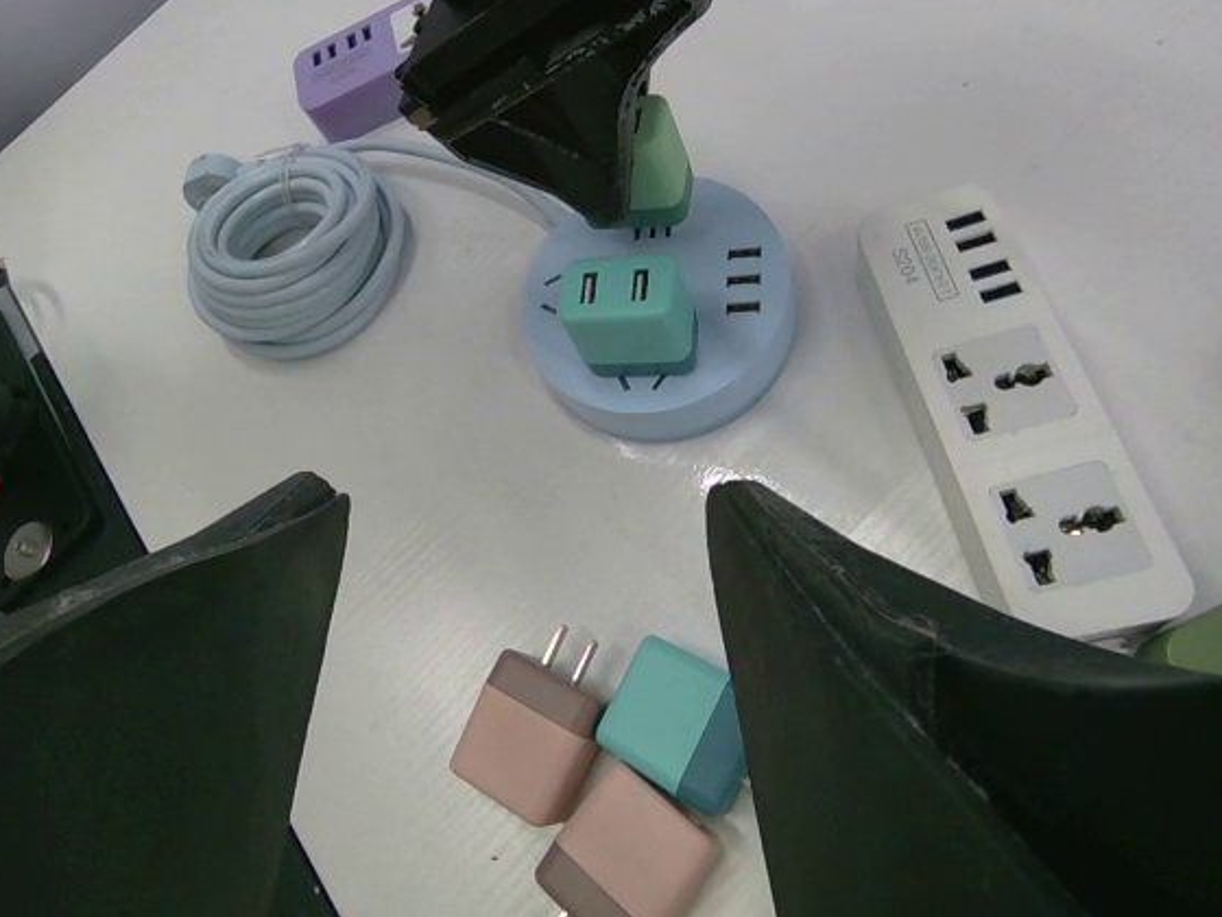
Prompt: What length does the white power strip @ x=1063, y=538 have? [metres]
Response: Roughly 0.155 metres

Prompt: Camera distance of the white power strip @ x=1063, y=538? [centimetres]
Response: Roughly 25.0 centimetres

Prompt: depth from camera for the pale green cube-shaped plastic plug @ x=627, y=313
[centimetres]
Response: Roughly 28.0 centimetres

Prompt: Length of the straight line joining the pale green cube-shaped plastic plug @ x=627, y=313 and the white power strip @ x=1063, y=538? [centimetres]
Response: Roughly 14.6 centimetres

